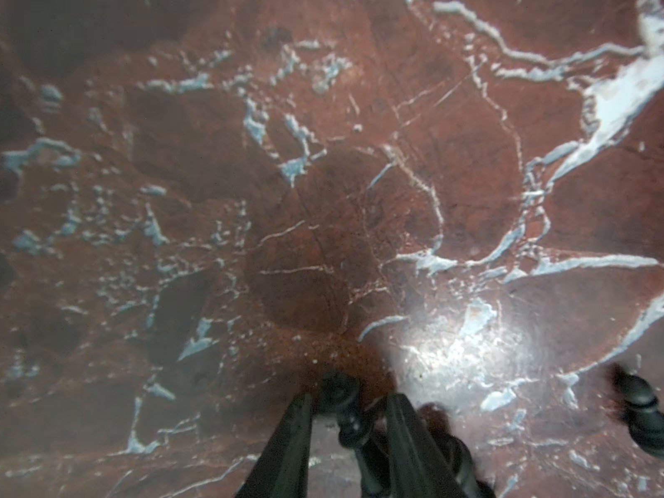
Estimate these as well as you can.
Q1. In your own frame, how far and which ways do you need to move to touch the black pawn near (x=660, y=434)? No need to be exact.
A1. 0.11 metres right, 0.01 metres down and 0.00 metres back.

